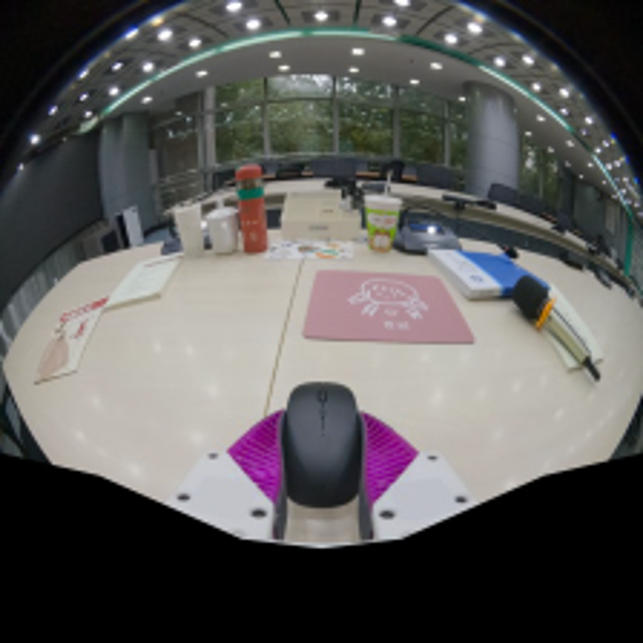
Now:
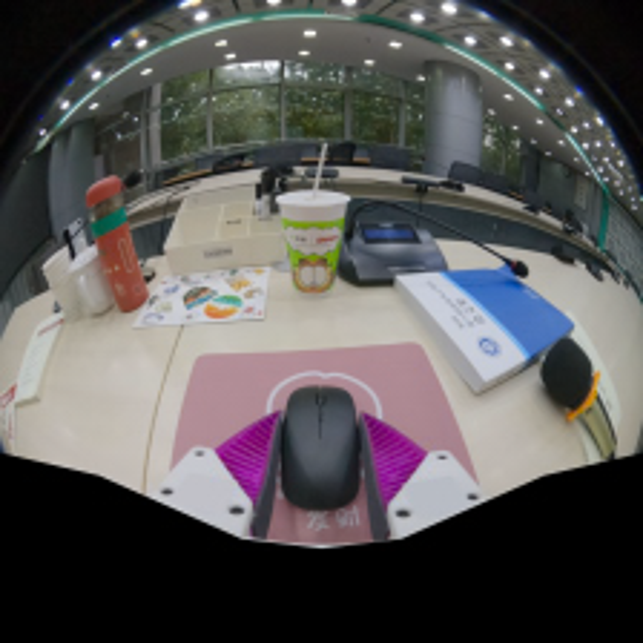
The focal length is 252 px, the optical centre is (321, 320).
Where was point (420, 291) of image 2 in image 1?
[442, 256]
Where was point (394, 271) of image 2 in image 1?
[428, 247]
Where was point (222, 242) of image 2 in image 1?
[321, 222]
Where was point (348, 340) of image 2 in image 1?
[400, 271]
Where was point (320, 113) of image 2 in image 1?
[368, 128]
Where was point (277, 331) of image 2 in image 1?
[361, 265]
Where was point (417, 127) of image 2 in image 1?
[462, 147]
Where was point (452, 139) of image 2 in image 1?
[491, 161]
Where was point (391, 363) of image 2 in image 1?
[423, 281]
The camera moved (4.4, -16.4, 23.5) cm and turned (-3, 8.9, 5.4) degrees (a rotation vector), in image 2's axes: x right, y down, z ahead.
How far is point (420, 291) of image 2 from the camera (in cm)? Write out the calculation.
Same point in image 1: (442, 256)
Lens distortion: too large to triangulate
Estimated depth ≈ 32.9 cm
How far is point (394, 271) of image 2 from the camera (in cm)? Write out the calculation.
Same point in image 1: (428, 247)
Lens distortion: too large to triangulate
Estimated depth ≈ 37.8 cm
